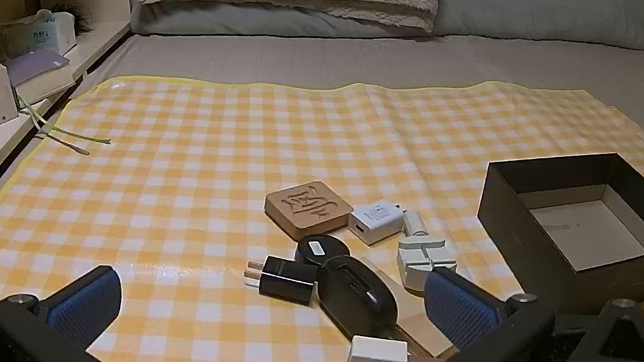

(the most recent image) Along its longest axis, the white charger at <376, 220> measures 55 millimeters.
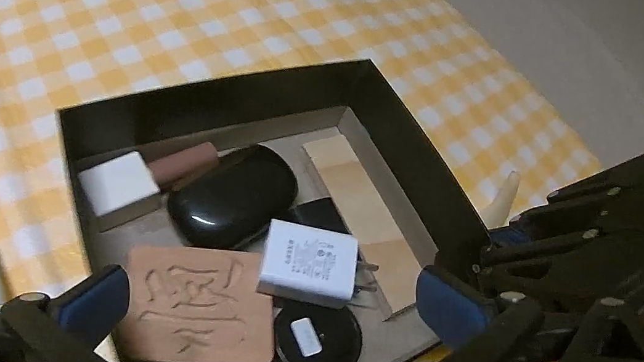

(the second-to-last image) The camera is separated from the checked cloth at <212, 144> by 607 millimeters.
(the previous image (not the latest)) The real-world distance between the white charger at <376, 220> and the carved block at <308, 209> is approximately 70 millimeters.
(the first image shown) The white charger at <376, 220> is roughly 39 millimeters across.
